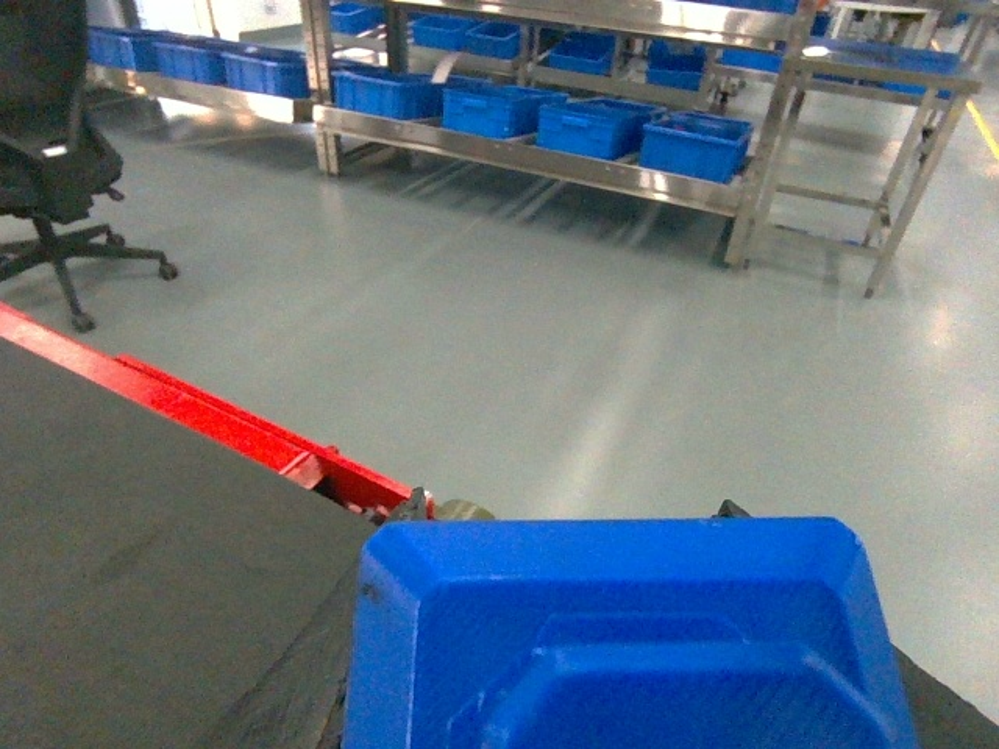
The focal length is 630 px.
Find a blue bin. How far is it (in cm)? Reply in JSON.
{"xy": [692, 144], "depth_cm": 231.6}
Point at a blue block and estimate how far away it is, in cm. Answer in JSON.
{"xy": [490, 110], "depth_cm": 257.2}
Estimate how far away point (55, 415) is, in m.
0.49
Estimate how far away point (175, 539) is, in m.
0.40
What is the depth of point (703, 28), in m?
2.07
